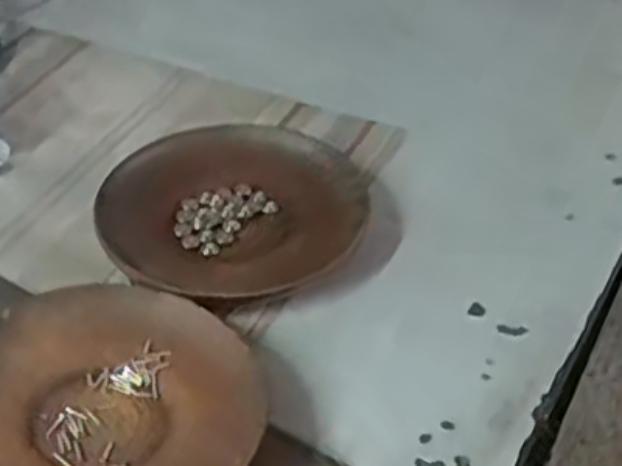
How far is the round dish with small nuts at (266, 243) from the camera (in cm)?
39.1
